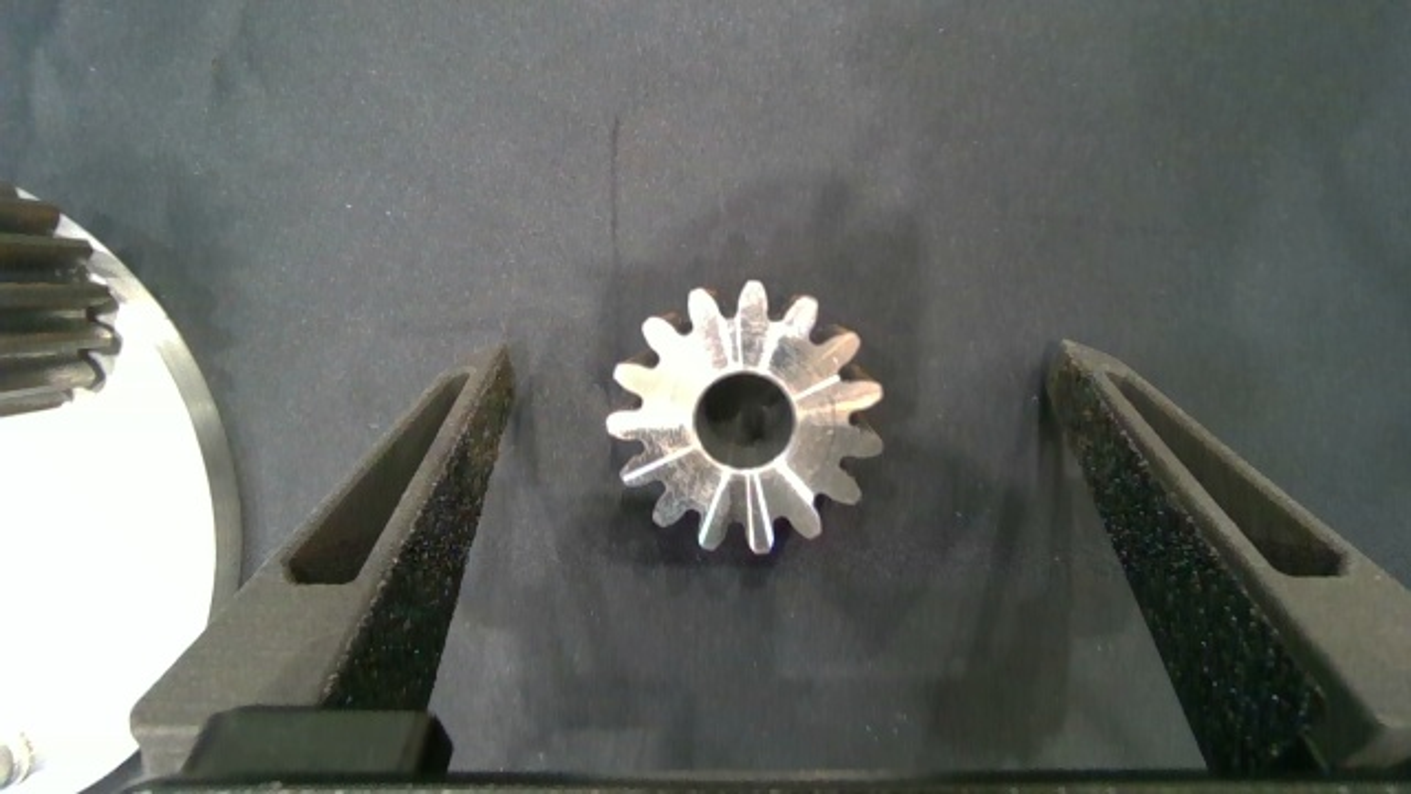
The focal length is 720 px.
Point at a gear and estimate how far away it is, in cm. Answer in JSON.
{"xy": [746, 431], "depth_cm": 11.8}
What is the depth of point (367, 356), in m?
0.136
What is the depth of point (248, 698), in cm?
6.4
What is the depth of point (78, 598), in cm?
14.0
